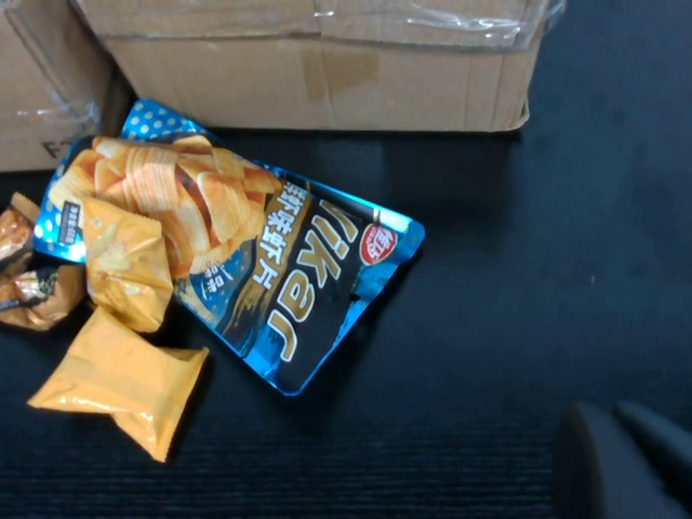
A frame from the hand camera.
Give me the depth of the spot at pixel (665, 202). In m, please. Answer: 0.447 meters.
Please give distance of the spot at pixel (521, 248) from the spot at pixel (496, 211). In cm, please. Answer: 3.3 centimeters.
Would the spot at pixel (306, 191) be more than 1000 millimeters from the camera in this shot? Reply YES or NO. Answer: NO.
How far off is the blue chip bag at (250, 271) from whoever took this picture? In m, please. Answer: 0.406 meters.
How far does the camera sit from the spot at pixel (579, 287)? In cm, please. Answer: 42.4 centimeters.
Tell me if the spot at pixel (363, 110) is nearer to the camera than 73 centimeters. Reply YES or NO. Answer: YES.
